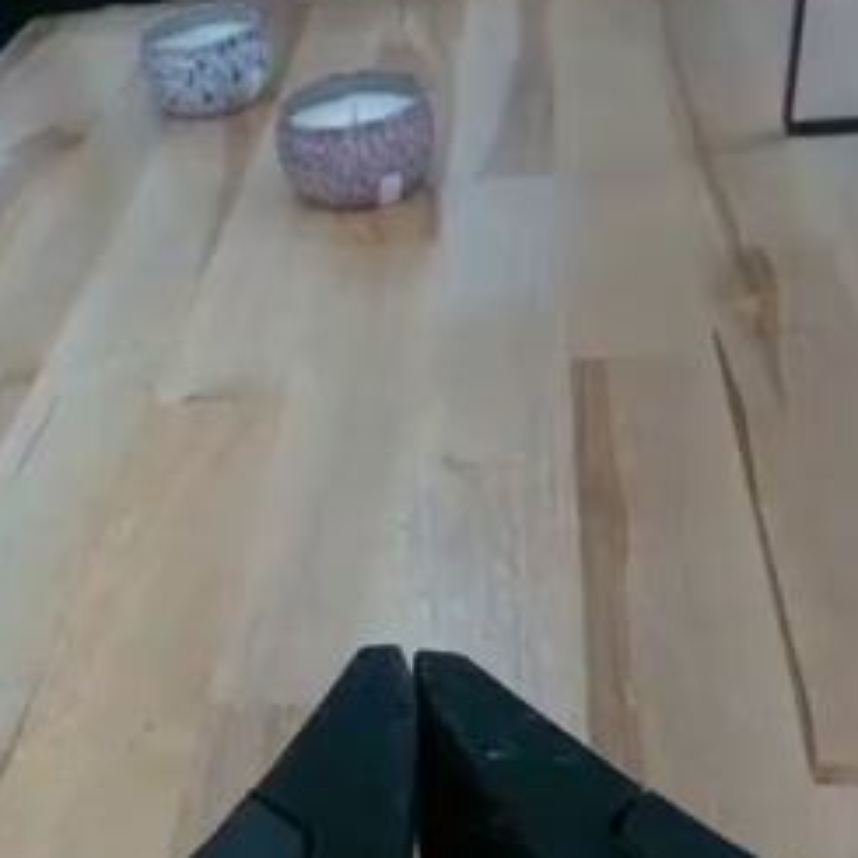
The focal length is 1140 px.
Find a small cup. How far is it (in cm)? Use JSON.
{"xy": [208, 43], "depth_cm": 52.9}
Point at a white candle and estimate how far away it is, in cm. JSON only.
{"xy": [372, 103], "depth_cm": 44.6}
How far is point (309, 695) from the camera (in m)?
0.27
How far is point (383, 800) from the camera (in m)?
0.07
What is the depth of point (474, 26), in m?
0.59
